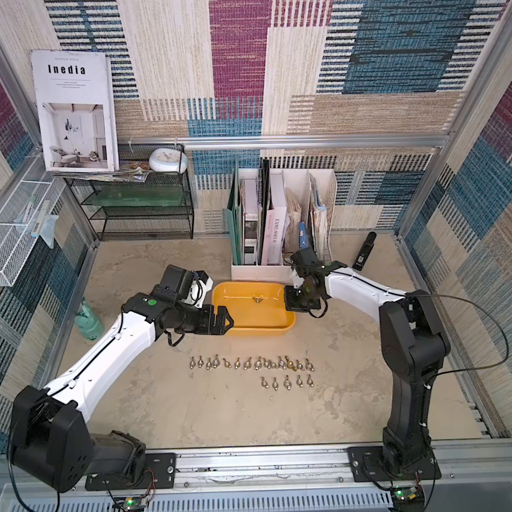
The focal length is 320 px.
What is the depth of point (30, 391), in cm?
42.7
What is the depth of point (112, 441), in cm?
58.9
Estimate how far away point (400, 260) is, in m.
1.160
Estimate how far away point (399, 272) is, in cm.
113.1
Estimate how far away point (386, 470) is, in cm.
72.8
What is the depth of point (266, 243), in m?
0.958
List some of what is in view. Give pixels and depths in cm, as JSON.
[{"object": "yellow oval storage tray", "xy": [257, 304], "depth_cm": 103.5}, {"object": "black wire mesh shelf", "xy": [159, 205], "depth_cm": 94.7}, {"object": "blue booklet", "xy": [302, 227], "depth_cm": 101.4}, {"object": "black stapler", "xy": [366, 250], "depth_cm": 113.8}, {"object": "white pink book", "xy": [274, 220], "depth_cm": 96.8}, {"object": "green folder", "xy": [234, 210], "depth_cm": 86.5}]
